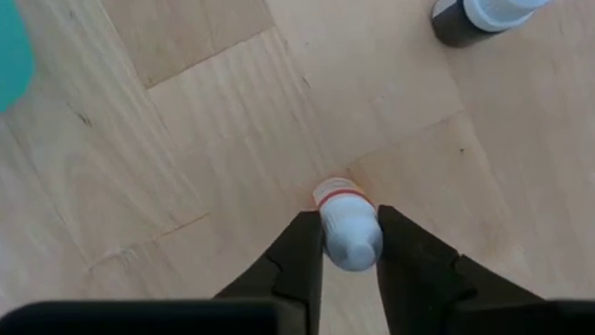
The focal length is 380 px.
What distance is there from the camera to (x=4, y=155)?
0.129 meters

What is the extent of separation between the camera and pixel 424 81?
0.406 feet

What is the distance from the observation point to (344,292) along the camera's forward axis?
0.133 meters

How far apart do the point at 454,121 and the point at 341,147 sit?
0.039 metres

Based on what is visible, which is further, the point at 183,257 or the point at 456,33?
the point at 183,257

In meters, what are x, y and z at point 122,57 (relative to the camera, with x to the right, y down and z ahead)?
(-0.057, -0.036, 0.124)

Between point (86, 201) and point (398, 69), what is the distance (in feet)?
0.370

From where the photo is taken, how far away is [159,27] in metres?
0.123

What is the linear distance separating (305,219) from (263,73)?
0.178 feet

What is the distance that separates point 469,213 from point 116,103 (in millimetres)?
123

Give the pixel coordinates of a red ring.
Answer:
(343,194)

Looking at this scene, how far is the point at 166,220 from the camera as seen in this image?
131 millimetres

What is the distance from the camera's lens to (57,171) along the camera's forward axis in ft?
0.424

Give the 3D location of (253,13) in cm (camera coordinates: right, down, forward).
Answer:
(-1.4, -5.0, 12.2)

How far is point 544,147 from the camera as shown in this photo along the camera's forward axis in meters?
0.126

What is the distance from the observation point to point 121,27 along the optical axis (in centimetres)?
12.3
